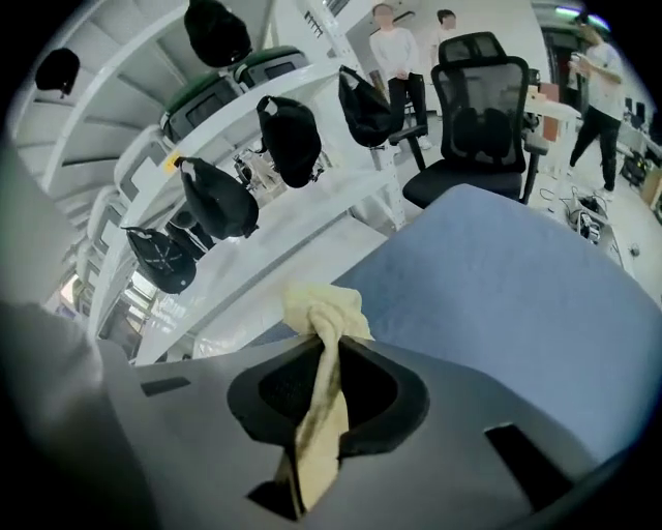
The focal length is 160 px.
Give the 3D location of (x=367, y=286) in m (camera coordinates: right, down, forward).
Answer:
(0.051, 0.038, 0.224)

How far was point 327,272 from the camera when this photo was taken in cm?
97.1

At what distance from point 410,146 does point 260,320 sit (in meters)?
1.393

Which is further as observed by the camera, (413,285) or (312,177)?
(312,177)

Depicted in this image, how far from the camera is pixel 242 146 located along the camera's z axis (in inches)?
27.88

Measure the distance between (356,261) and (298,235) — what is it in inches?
18.49

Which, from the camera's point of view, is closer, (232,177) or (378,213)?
(232,177)

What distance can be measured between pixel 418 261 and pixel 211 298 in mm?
675

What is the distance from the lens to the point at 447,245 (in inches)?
7.90

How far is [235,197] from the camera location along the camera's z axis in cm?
34.4

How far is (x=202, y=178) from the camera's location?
288 mm

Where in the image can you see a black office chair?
[481, 104]

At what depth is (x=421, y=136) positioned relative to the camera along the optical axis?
4.241ft

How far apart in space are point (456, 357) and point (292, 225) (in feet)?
1.851

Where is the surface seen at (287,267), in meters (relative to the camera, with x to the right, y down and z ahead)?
(-0.359, 0.060, 1.194)

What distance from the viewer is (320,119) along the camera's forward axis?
0.731 m

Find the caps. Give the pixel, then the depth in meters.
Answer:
(219, 197), 0.320 meters

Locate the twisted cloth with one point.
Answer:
[323, 311]

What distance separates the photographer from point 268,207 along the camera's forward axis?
2.836 feet

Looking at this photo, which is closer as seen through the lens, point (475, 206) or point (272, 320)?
point (475, 206)
